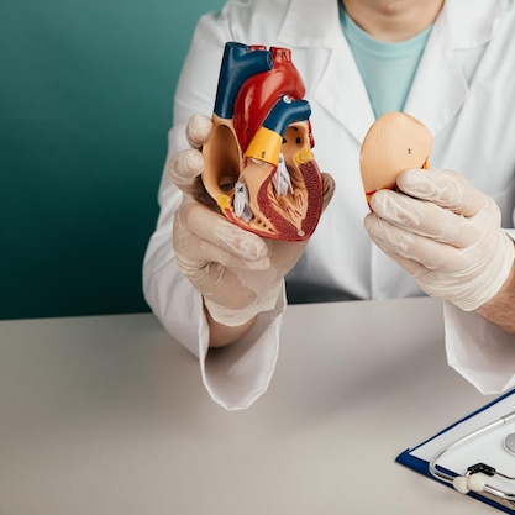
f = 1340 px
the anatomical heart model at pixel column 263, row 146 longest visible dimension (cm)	16.0
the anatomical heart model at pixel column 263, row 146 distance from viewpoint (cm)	106.8
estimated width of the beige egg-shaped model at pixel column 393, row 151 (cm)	5.5
